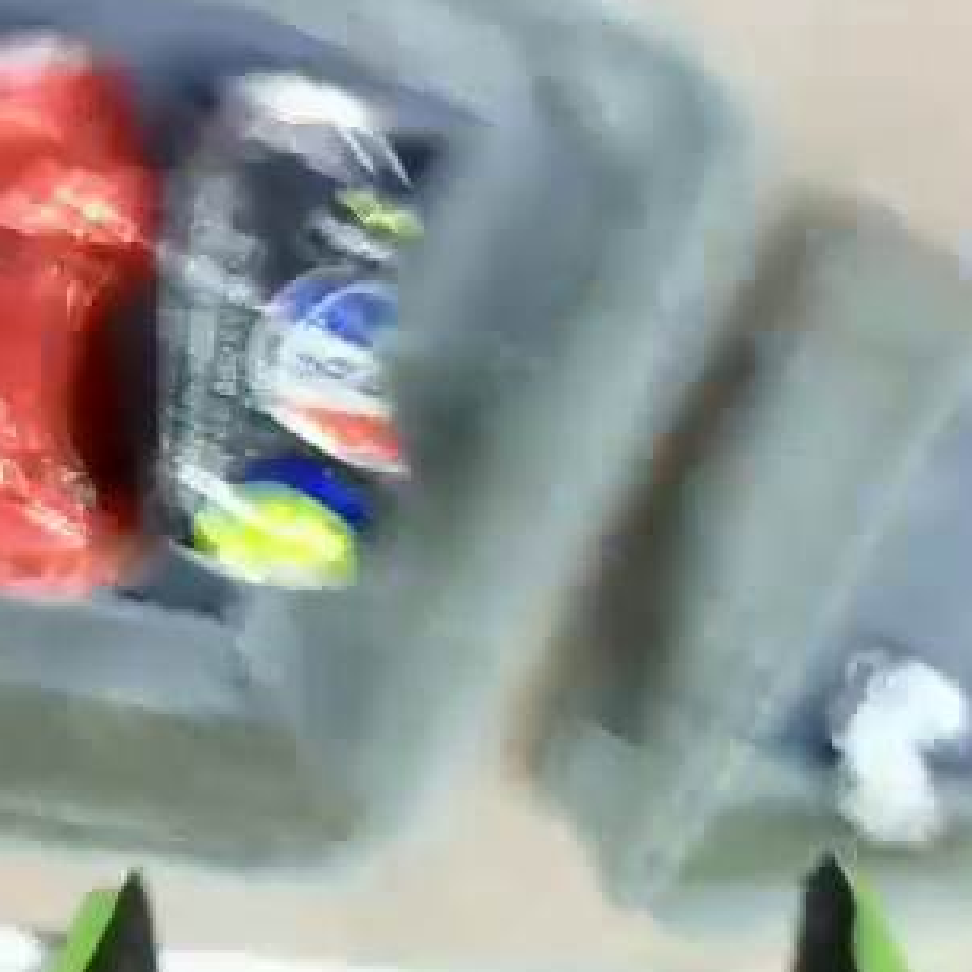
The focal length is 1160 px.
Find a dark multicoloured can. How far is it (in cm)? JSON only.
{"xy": [294, 218], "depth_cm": 24.1}
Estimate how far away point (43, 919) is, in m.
0.37
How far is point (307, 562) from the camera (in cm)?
27.1
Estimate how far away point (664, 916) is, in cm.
34.4
